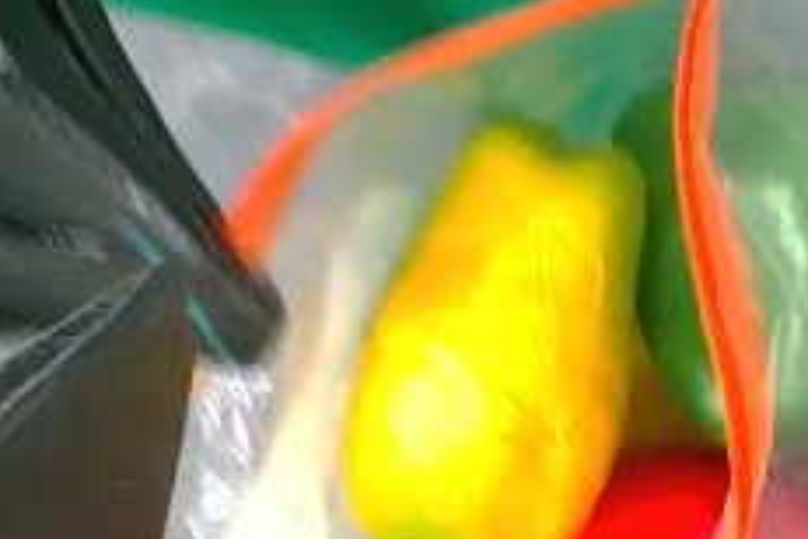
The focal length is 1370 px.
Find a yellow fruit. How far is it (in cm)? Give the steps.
Location: (491, 376)
Edge pixels: (371, 329), (629, 394)
Size in pixels = √((629 − 371)² + (394 − 329)²) = 266 px
True size ≈ 5.9 cm
Distance from the camera = focal length × true size ÷ size in pixels = 1370 × 5.9 ÷ 266 = 30.4 cm
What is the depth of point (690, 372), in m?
0.32
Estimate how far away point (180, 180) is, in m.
0.25
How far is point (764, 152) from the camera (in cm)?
28.4
